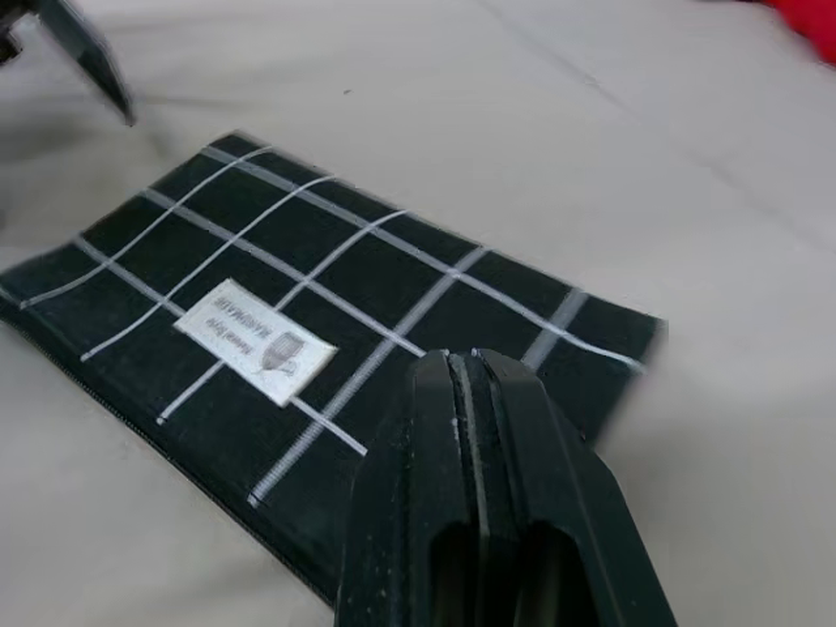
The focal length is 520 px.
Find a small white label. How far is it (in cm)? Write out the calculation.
Location: (277, 355)
Opposite edges: (233, 367), (275, 310)
Size in pixels = sqrt((275 - 233)^2 + (367 - 310)^2) = 71 px
Real size: about 2.5 cm
Distance from the camera = focal length * real size / size in pixels = 520 * 2.5 / 71 = 18.3 cm
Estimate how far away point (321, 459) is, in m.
0.150
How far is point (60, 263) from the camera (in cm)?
20.3
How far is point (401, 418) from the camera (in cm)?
7.1
